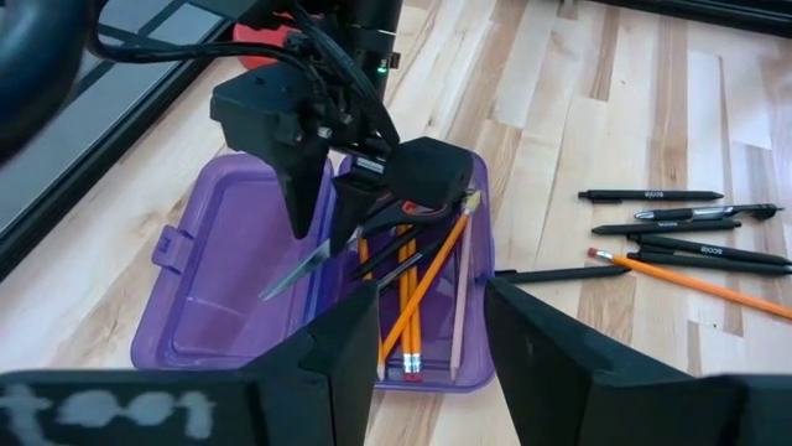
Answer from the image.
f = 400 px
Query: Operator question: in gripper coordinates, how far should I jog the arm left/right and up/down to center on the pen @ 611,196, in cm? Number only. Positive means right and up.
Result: [20.2, -5.2]
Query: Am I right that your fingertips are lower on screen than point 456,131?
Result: yes
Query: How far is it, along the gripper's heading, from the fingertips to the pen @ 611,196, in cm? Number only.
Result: 29.0
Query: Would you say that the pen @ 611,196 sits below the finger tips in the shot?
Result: no
